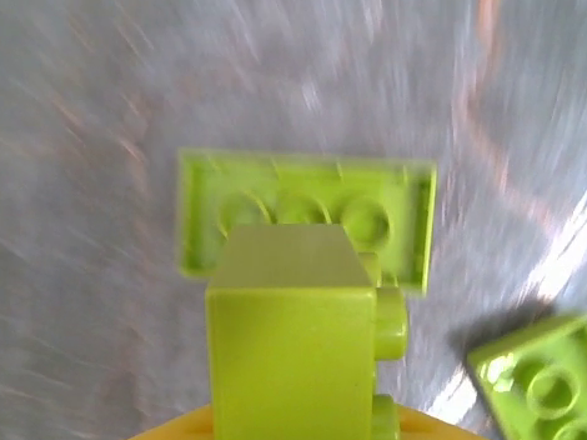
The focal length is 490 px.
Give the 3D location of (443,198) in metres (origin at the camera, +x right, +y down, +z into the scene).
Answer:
(0.042, -0.006, 0.136)

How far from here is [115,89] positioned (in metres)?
0.14

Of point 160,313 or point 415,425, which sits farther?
point 160,313

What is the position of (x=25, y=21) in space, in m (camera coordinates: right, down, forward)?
(-0.076, -0.056, 0.141)

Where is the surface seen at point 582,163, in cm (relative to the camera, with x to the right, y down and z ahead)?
(7.9, -1.5, 13.3)

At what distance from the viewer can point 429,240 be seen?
125mm

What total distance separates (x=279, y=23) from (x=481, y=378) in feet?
0.36

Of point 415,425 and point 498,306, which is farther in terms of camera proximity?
point 498,306

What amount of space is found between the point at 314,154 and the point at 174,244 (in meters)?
0.05

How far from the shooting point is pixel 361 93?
136mm

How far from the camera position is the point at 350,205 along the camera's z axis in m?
0.13

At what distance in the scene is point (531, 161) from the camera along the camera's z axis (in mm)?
134

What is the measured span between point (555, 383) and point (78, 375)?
0.14 meters

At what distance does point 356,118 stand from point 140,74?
0.06 m

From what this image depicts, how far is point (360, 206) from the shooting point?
0.420 feet

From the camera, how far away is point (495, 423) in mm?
130

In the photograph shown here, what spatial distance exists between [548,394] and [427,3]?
0.358 ft

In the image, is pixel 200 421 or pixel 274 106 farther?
pixel 274 106

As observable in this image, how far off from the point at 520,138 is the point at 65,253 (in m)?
0.13

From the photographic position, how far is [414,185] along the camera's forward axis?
12.8cm

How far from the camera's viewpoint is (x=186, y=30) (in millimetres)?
138
